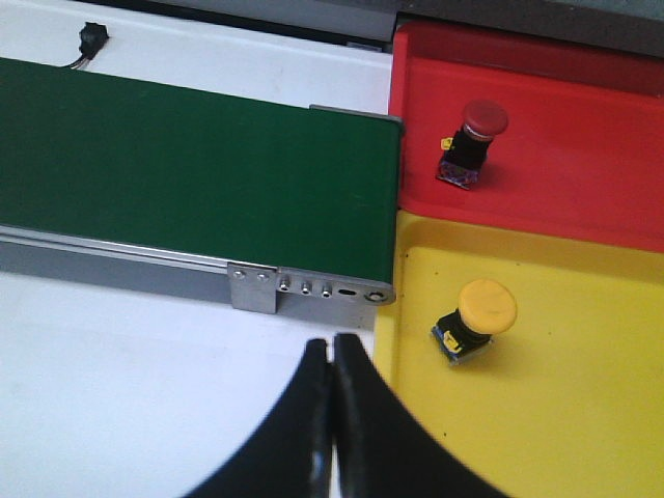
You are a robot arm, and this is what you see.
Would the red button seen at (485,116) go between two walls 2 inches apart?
yep

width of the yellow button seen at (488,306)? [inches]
1.4

